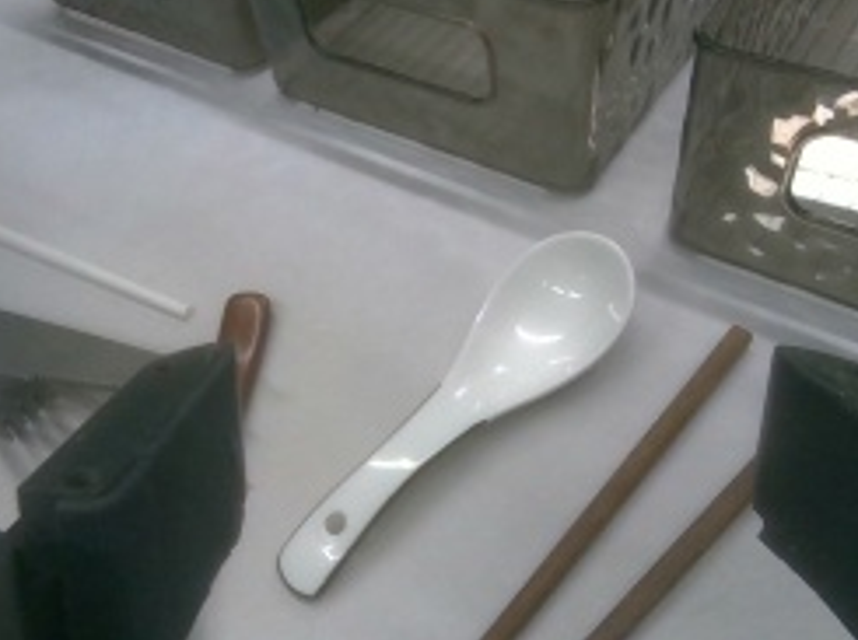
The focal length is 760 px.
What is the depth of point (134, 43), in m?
0.37
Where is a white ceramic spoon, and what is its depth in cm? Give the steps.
Position in the image: (558, 309)
Endpoints: (285, 582), (619, 248)
Size in pixels = √((619 − 285)² + (582 − 248)²) = 472 px
Physical size ≈ 14.1 cm
Distance from the camera = focal length × physical size ÷ size in pixels = 760 × 14.1 ÷ 472 = 22.7 cm
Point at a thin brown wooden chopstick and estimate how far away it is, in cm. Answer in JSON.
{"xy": [625, 484], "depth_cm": 20.9}
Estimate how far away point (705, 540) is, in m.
0.20
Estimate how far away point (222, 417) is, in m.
0.09
